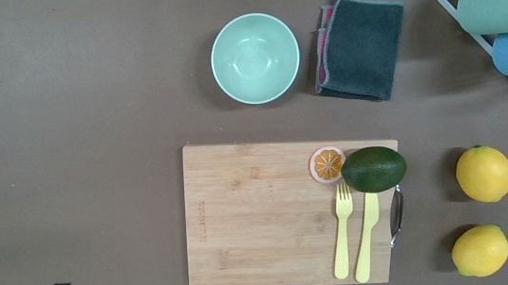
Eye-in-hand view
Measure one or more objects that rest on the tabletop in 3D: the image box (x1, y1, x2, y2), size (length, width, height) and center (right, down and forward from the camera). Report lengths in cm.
1. mint green bowl: [212, 13, 299, 104]; [12.1, 11.8, 4.4]; [-0.1, -11.8, 54.1] cm

